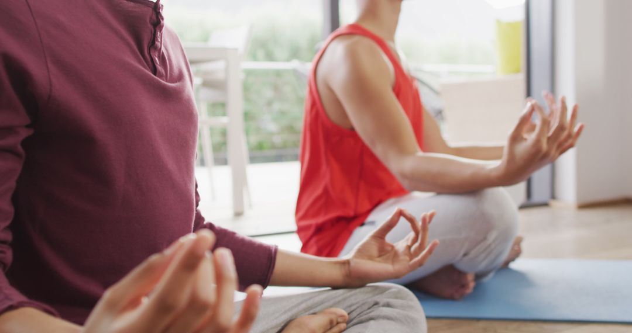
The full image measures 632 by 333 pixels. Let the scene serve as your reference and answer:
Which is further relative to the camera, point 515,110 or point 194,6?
point 194,6

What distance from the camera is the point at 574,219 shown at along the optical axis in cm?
266

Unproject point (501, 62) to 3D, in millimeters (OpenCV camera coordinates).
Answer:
(1029, -575, 3283)

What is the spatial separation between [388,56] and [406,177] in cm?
33

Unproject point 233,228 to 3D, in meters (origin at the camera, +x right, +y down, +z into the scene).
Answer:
(-0.36, 0.27, 2.59)

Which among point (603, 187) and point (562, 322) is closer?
point (562, 322)

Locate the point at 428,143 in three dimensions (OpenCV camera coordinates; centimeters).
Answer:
(32, -7, 170)

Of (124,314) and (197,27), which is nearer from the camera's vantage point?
(124,314)

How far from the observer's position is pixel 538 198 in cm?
315

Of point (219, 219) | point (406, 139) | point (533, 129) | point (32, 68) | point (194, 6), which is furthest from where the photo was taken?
point (194, 6)

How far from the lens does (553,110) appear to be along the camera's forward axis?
1.22 metres

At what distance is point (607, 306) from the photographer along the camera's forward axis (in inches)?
54.9

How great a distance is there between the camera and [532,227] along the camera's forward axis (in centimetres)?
251

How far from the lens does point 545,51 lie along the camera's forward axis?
3.07 m

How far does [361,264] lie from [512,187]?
1346 millimetres

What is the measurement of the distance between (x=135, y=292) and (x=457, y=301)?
1219 mm

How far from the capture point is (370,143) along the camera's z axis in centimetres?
130

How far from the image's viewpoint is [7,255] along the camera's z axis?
1.73 feet

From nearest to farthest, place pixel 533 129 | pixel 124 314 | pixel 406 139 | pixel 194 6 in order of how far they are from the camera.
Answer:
pixel 124 314 → pixel 406 139 → pixel 533 129 → pixel 194 6

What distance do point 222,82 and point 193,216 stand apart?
9.13ft

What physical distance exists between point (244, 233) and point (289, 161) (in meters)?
3.42

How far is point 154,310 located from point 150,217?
308 mm

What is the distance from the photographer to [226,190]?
13.0ft
